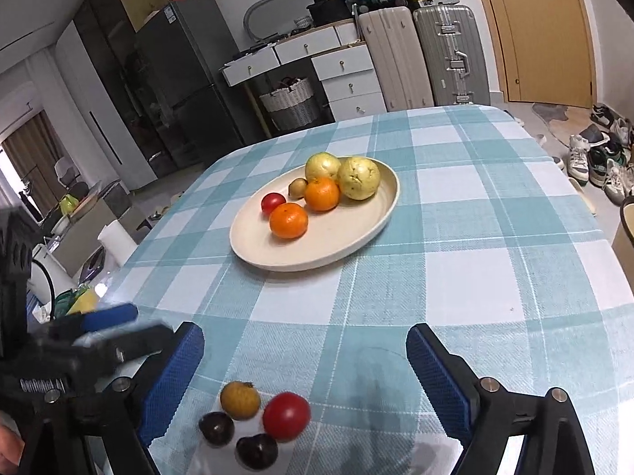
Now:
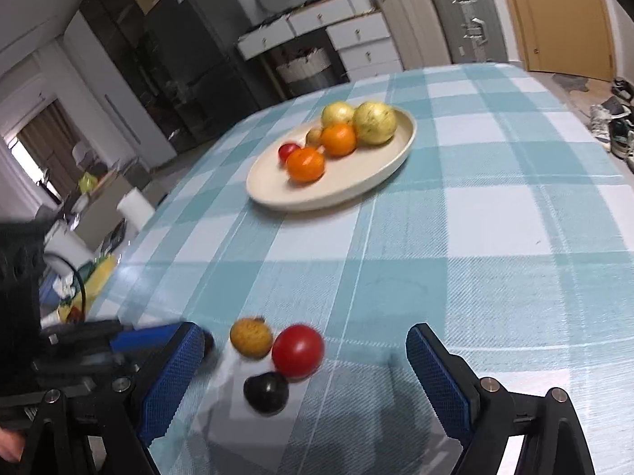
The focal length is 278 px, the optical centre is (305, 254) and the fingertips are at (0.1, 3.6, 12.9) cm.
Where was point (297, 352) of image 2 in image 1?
[285, 418]
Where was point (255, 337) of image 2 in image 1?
[245, 403]
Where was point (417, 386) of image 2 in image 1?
[394, 447]
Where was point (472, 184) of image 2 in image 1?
[452, 248]
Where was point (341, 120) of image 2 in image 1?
[324, 173]
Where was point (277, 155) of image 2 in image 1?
[261, 205]
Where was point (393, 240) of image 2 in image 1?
[374, 307]
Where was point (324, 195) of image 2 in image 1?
[308, 260]
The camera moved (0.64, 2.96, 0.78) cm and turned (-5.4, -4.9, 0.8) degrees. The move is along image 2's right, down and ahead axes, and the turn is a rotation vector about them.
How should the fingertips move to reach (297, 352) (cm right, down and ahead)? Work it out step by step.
Same point in image 1: (285, 418)
Lens distortion: too large to triangulate
Estimated depth ≈ 13.7 cm
Right of the camera ≈ -0.4 cm
Down from the camera ≈ 5.1 cm
Offset = (right, down, depth) − fingertips = (-0.4, 5.1, 13.7) − (0.1, 3.6, 12.9) = (-0.5, 1.5, 0.8) cm
Between the fingers? maybe
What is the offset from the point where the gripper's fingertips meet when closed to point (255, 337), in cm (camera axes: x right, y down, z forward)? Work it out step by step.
Same point in image 1: (245, 403)
Lens distortion: too large to triangulate
Estimated depth ≈ 15.8 cm
Right of the camera ≈ -2.9 cm
Down from the camera ≈ 5.0 cm
Offset = (right, down, depth) − fingertips = (-2.9, 5.0, 15.8) − (0.1, 3.6, 12.9) = (-3.0, 1.4, 2.9) cm
Between the fingers? no
